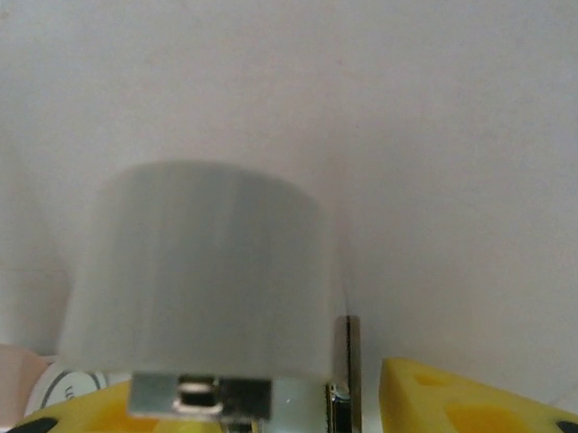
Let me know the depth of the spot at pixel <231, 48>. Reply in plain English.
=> The spot at pixel <231, 48> appears at a camera distance of 9.3 cm.
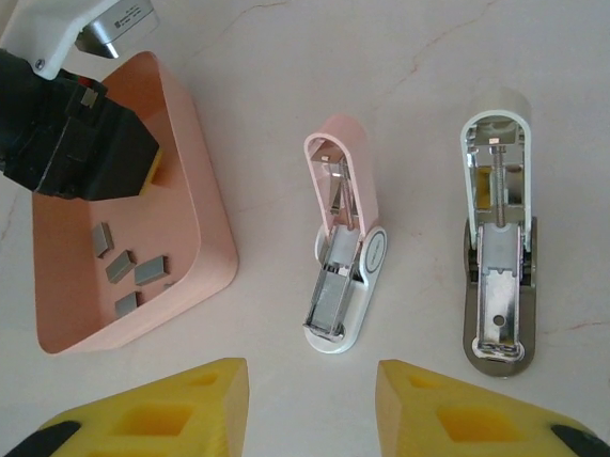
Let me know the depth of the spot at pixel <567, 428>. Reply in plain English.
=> The spot at pixel <567, 428> appears at a camera distance of 6.2 cm.
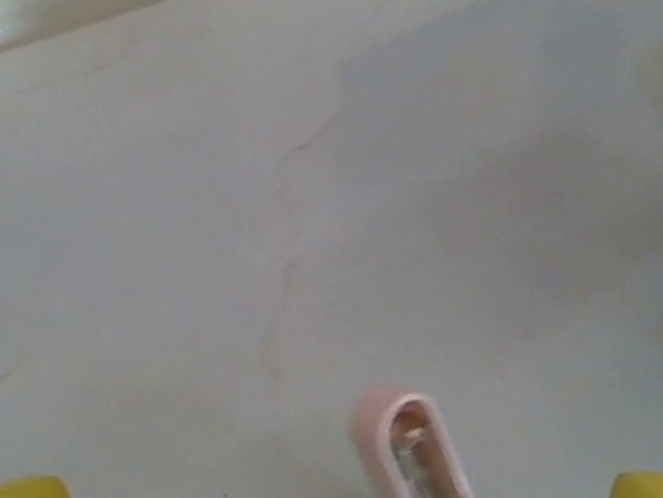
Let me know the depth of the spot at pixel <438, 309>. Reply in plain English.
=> The spot at pixel <438, 309> appears at a camera distance of 32.9 cm.
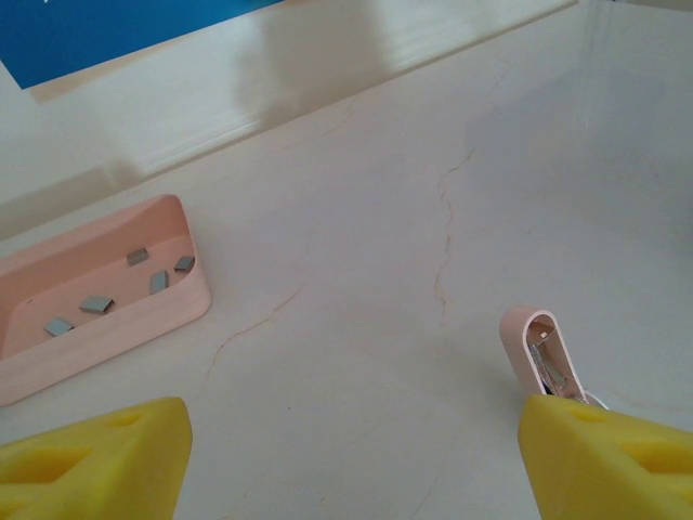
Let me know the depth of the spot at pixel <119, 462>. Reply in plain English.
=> The spot at pixel <119, 462> appears at a camera distance of 6.8 cm.
